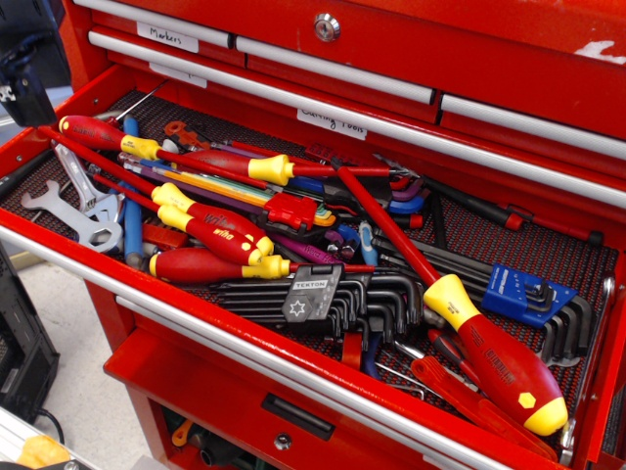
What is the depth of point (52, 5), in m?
0.384
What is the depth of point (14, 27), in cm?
38.9
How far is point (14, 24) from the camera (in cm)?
38.8
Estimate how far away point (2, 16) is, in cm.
38.3
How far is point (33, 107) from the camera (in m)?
0.411
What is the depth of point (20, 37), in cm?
38.3
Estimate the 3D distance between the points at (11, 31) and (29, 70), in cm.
3.1
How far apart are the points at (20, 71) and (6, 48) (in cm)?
1.6
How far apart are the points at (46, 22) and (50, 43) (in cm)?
5.6
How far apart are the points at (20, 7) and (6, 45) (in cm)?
2.7
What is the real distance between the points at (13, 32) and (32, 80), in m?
0.034
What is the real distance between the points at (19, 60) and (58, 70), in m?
0.058
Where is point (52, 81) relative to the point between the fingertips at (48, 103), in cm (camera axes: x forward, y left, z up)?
1.7, 0.5, 2.1
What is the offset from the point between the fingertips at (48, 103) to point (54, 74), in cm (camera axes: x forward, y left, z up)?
1.4, 0.2, 2.5
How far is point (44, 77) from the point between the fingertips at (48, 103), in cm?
2.9
